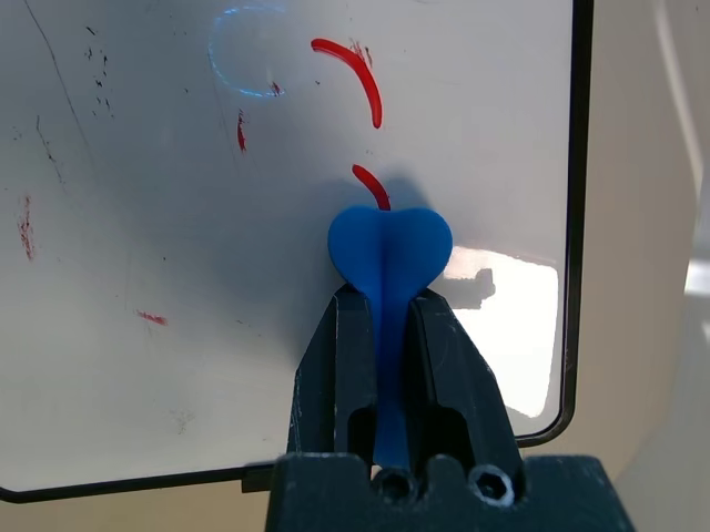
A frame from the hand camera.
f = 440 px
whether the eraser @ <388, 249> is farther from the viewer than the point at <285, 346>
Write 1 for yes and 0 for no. 0
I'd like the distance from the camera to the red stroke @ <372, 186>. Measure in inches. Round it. 5 in
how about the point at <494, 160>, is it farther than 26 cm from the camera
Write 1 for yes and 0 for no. 0
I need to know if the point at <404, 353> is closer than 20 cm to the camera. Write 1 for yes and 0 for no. 1
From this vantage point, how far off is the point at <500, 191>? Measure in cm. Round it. 12 cm
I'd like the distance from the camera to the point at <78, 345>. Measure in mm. 128 mm
